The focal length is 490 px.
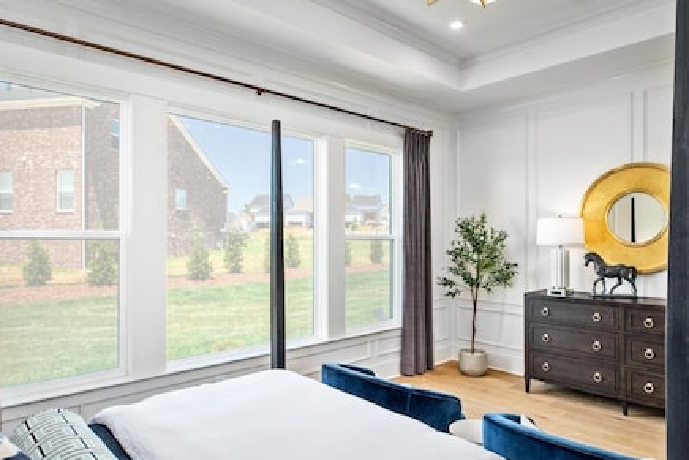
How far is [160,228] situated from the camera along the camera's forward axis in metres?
3.14

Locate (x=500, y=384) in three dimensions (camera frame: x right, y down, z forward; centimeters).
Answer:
(143, 142, 436)

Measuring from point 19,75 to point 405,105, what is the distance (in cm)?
317

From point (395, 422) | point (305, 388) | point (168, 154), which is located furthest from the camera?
point (168, 154)

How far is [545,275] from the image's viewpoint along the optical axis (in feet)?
14.9

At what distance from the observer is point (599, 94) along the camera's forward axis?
4217 millimetres

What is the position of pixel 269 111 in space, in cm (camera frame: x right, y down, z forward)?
(-56, -89, 371)

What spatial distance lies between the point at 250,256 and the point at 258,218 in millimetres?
302

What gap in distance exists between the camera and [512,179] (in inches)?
189

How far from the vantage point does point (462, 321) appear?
5218 millimetres

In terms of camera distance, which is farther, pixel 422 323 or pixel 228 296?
pixel 422 323

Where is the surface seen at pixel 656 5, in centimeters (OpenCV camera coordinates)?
(217, -156, 334)

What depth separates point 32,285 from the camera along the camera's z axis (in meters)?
2.75

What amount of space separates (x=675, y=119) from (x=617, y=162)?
11.4 feet

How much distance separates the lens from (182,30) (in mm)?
3211

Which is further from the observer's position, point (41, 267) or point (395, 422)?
point (41, 267)

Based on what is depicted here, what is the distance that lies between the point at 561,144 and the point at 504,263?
1244 millimetres

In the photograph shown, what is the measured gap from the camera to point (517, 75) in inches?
162

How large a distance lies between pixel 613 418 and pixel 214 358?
9.75 ft

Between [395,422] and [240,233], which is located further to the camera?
[240,233]

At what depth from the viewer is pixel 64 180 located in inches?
112

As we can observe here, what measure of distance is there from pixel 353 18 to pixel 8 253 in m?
2.66

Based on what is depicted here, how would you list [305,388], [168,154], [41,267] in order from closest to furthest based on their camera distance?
[305,388]
[41,267]
[168,154]
